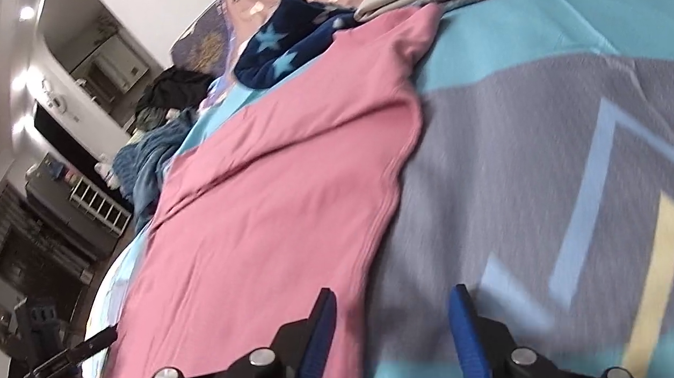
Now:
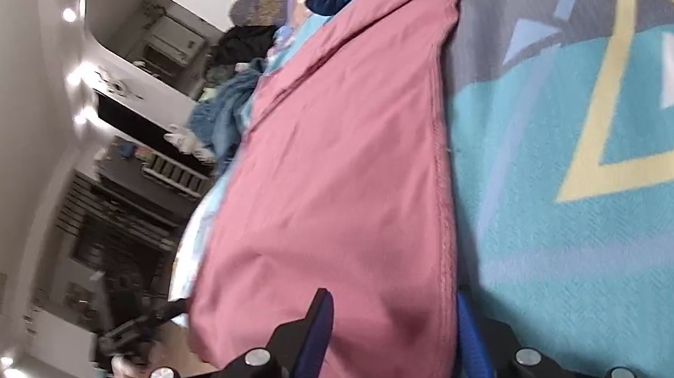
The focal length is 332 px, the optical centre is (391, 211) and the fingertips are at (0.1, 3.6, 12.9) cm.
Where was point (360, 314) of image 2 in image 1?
out of view
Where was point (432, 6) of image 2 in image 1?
[365, 160]
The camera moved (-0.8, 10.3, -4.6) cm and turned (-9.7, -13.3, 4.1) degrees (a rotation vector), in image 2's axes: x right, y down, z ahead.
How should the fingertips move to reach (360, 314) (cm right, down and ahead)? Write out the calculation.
In image 1: out of view, so can't triangulate
Estimated depth ≈ 13.6 cm
Right of the camera ≈ -1.3 cm
Down from the camera ≈ 4.4 cm
From the fingertips = (right, down, depth) - fingertips = (-1.3, 4.4, 13.6) - (0.1, 3.6, 12.9) = (-1.4, 0.8, 0.7) cm
Would closing now pinch that exact spot? yes
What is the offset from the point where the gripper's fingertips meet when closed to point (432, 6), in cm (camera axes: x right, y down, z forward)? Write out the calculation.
In image 1: (365, 160)
Lens distortion: too large to triangulate
Estimated depth ≈ 22.7 cm
Right of the camera ≈ 3.3 cm
Down from the camera ≈ -16.5 cm
From the fingertips = (right, down, depth) - fingertips = (3.3, -16.5, 22.7) - (0.1, 3.6, 12.9) = (3.2, -20.1, 9.8) cm
Would closing now pinch that exact spot? no
